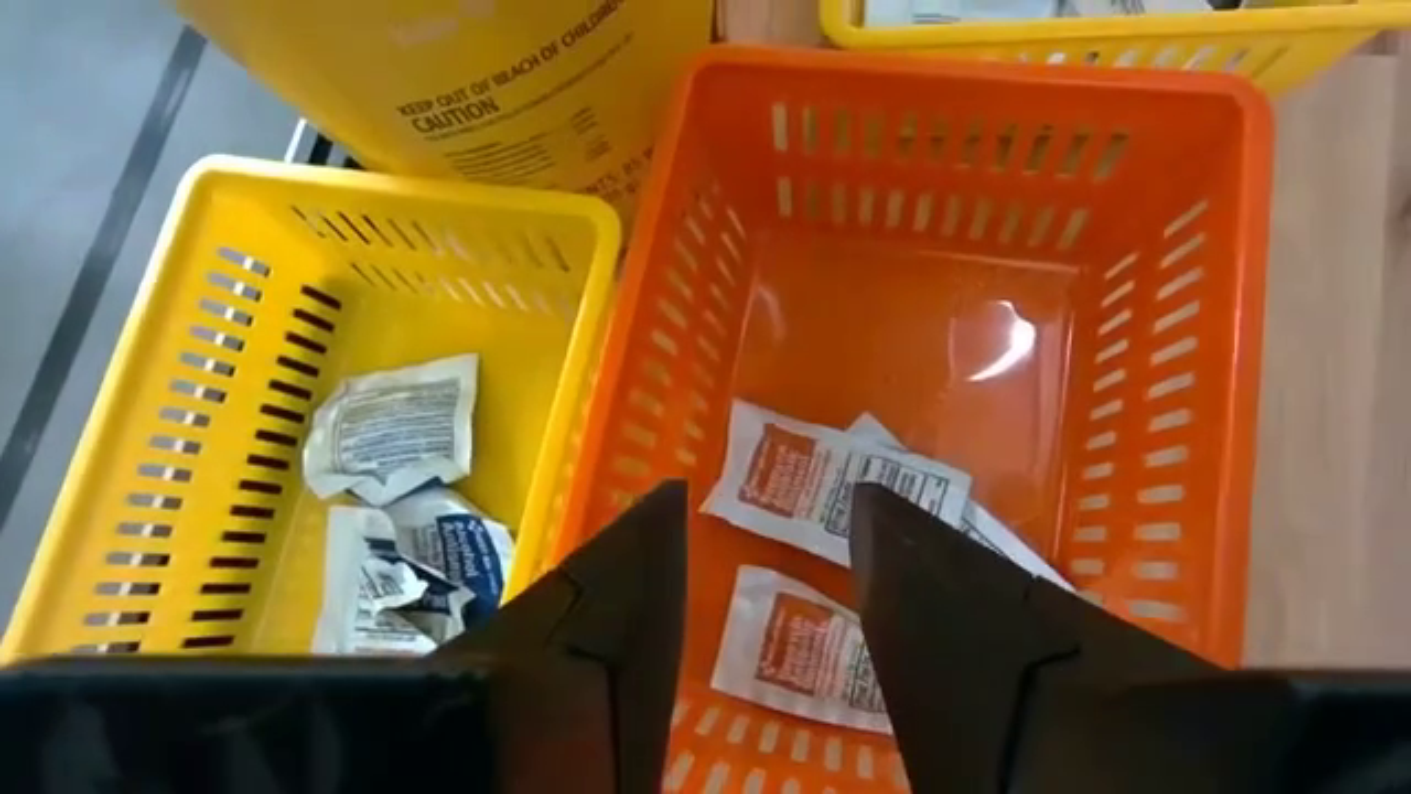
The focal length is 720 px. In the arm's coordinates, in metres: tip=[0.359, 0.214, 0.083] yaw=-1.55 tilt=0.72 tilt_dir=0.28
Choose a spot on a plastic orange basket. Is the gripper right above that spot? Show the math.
Plastic orange basket: pixel (1147, 263)
Going straight down, the gripper lands at: (816, 574)
Gap right in the image ≈ 0.077 m
Gap up in the image ≈ 0.060 m
Image right, in the arm's axes = (cos(yaw), sin(yaw)) = (cos(-1.55), sin(-1.55)) = (0.021, -1.000)
Image up, in the arm's axes = (-sin(yaw), cos(yaw)) = (1.000, 0.021)
Move = gap right × image right + gap up × image up = 0.077 × (0.021, -1.000) + 0.060 × (1.000, 0.021) = (0.062, -0.076) m
Goal = tip + move = (0.359, 0.214) + (0.062, -0.076) = (0.421, 0.138) m
Distance to move = √(0.062² + (-0.076)²) = 0.098 m
Lined up (within 0.02 m)? 0.098 ≥ 0.02, so no
